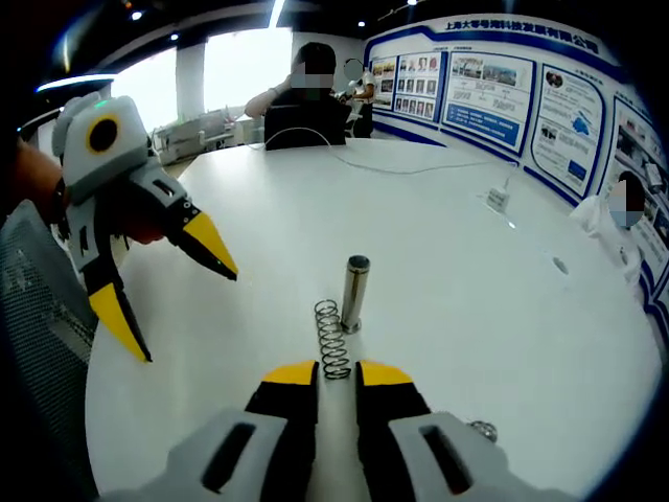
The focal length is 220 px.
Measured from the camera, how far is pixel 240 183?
1.085ft

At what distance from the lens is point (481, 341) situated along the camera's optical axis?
0.135 meters

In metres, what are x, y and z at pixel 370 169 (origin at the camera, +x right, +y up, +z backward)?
(0.063, 0.172, -0.401)

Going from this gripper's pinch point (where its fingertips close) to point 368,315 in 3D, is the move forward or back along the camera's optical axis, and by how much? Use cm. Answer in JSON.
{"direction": "forward", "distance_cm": 2.8}

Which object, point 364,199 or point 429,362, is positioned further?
point 364,199

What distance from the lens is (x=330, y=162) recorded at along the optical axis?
16.73 inches

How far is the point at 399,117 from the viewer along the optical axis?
291.0 cm

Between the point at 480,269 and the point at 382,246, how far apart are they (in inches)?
4.38

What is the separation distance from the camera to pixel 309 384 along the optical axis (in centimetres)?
7.8

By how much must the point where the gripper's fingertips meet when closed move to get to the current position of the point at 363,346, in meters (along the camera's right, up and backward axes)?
(0.012, 0.005, -0.008)

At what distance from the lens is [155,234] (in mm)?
135

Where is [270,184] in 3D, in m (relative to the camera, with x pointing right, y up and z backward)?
(-0.107, 0.117, -0.324)

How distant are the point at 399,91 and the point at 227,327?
12.679 ft

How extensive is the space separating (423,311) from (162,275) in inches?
9.40

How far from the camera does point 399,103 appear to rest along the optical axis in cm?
278.2

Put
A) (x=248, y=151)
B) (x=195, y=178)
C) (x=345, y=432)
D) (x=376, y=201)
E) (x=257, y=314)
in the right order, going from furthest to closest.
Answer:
1. (x=248, y=151)
2. (x=195, y=178)
3. (x=376, y=201)
4. (x=257, y=314)
5. (x=345, y=432)

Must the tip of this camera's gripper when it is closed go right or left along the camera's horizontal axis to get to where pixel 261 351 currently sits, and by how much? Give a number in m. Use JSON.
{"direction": "left", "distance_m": 0.052}

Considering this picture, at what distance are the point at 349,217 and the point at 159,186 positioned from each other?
0.202 meters

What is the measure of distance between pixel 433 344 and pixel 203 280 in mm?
191

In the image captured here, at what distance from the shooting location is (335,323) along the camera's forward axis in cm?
14.6

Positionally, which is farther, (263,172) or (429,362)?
(263,172)

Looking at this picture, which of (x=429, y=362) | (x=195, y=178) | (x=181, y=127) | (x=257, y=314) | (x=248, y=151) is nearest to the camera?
(x=429, y=362)

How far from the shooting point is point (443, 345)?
0.134 meters

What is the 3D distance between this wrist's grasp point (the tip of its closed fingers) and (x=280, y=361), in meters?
0.040

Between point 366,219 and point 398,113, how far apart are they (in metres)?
3.631

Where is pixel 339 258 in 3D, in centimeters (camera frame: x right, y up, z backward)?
(0.1, 0.0, -19.8)

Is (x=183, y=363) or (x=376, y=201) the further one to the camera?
(x=376, y=201)
